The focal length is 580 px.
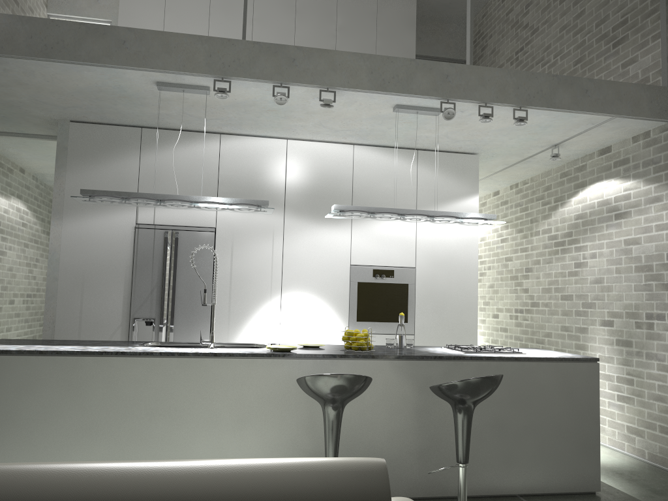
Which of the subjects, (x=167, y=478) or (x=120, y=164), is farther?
(x=120, y=164)

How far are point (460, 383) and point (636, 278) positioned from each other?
292 cm

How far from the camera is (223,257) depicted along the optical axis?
18.8 ft

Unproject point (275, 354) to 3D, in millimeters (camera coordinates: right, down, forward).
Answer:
(-390, 694, 3860)

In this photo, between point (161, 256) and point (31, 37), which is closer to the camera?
point (31, 37)

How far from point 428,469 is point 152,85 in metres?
3.55

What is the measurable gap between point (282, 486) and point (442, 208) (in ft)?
14.6

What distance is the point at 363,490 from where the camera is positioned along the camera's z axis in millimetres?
2215

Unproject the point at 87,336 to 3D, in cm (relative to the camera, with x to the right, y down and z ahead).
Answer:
(-232, 80, 543)

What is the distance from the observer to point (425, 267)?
6094 mm

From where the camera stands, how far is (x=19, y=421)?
11.6ft

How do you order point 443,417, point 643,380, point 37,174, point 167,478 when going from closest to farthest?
point 167,478 < point 443,417 < point 643,380 < point 37,174

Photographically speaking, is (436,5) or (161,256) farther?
(436,5)

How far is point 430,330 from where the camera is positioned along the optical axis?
6048 millimetres

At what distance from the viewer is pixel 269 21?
8.20m

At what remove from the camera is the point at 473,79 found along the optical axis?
4732 mm

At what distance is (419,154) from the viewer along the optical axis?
20.3 feet

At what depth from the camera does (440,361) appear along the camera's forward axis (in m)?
4.07

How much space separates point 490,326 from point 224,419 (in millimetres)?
5400

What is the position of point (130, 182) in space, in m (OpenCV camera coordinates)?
(-1.98, -0.66, 5.62)

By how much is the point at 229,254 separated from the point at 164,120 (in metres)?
1.41

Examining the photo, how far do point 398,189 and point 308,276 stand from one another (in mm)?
1334

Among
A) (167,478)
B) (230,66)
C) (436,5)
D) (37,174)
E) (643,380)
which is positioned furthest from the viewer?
(436,5)
